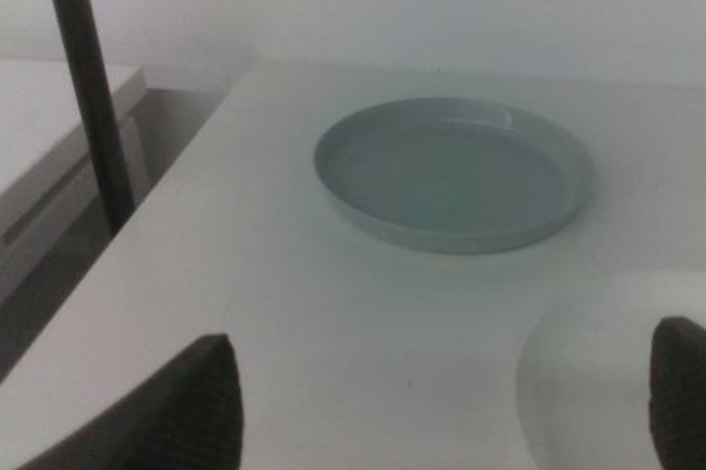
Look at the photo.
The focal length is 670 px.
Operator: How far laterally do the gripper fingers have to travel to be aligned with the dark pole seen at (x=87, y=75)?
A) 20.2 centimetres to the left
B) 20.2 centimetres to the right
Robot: A)
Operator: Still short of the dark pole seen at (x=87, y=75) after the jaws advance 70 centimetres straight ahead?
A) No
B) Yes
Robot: A)
